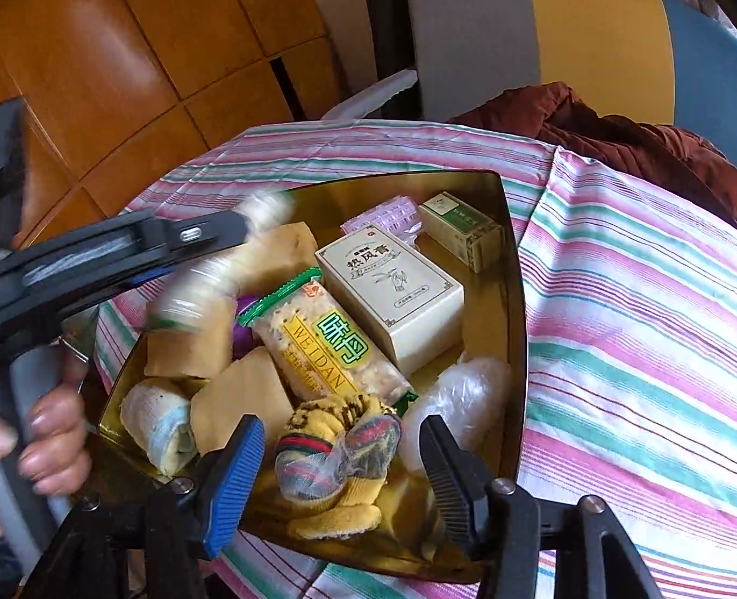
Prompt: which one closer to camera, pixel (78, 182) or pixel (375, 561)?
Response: pixel (375, 561)

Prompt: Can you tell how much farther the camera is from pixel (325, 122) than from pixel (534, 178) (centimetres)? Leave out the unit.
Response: 27.7

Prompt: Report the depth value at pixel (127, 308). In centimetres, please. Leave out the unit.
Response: 36.3

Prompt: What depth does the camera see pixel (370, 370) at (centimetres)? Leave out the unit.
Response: 16.9

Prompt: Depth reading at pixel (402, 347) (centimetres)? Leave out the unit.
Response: 17.6

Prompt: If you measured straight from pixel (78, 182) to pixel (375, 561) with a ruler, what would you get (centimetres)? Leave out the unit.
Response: 97.4

